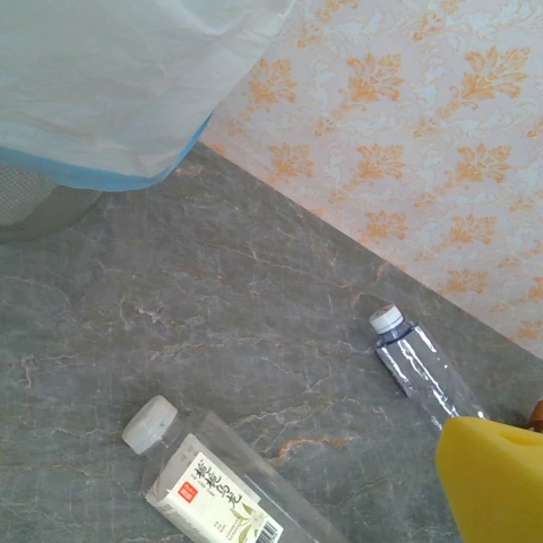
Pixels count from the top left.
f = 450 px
Tell the distance of the fingers tips to the white-green labelled bottle @ column 216, row 492.
roughly 229 mm
